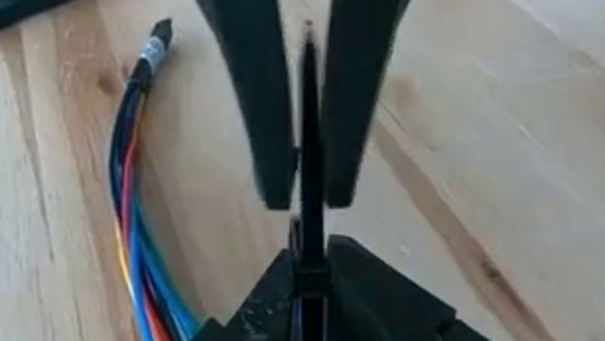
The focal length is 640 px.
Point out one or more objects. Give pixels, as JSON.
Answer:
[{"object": "thin dark strand", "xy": [306, 129]}]

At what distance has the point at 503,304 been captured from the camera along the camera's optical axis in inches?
7.54

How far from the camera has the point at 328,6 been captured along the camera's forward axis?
31.7 cm

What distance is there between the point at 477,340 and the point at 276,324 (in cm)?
2.2

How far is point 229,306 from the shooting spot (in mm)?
200

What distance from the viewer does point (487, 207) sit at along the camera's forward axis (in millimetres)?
217

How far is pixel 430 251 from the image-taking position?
207mm

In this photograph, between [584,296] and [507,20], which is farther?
[507,20]

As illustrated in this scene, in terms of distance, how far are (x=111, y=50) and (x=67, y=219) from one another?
0.365ft

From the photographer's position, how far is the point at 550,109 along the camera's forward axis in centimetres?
24.6

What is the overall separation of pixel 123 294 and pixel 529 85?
0.172 m

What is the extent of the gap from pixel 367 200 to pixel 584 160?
0.076 meters

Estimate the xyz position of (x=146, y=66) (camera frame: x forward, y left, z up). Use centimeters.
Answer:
(28.0, 7.0, 4.7)

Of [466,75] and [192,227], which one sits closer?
[192,227]

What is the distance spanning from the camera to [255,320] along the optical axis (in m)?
0.072

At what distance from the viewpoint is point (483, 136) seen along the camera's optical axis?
240 mm

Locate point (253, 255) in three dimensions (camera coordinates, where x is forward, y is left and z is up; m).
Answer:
(0.213, 0.017, -0.028)
